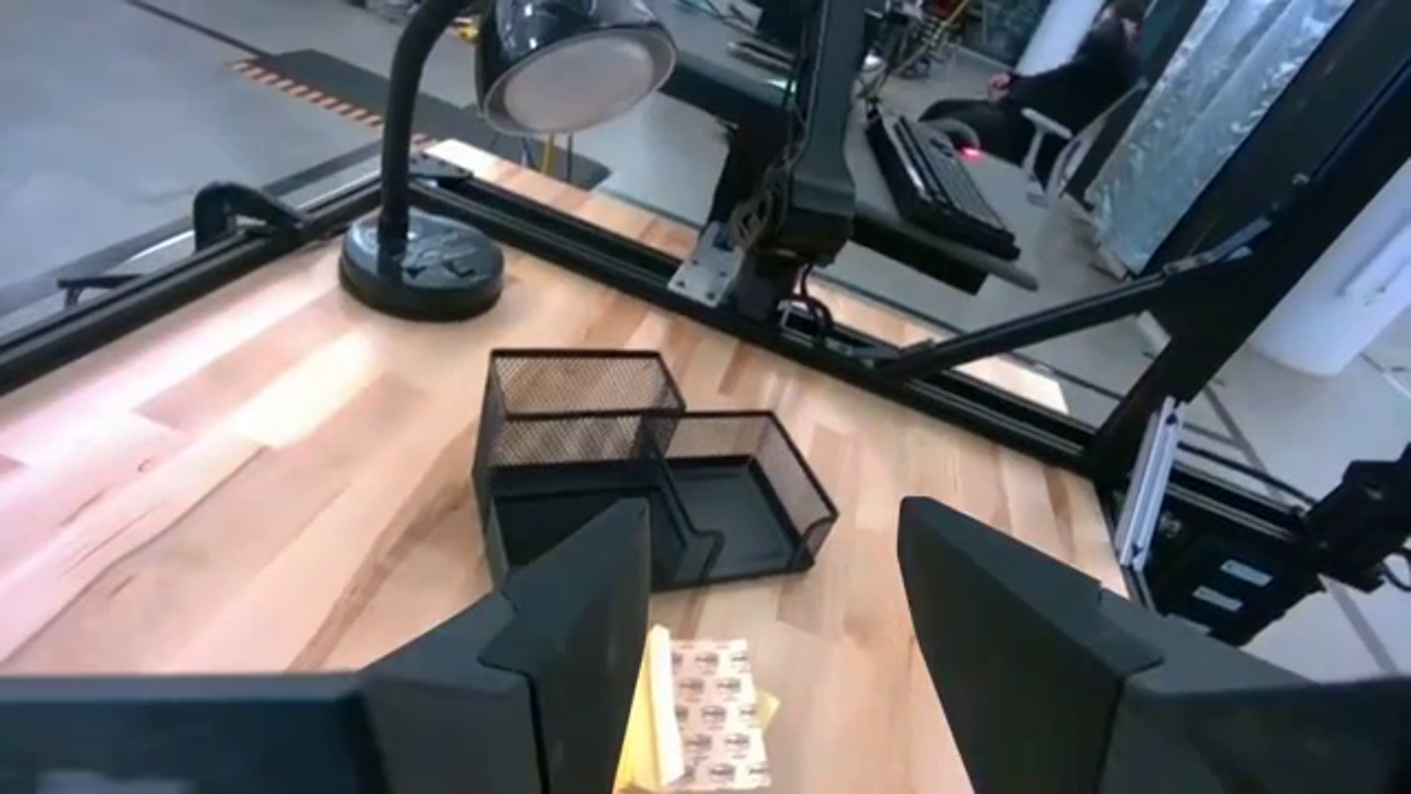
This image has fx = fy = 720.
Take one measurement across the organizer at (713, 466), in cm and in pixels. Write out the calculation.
True size ≈ 21.9 cm
Edges: (475, 470), (810, 470)
Size in the image = 810 − 475 = 335 px
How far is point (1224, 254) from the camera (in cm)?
56.9
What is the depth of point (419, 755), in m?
0.041
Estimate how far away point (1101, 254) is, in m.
4.229
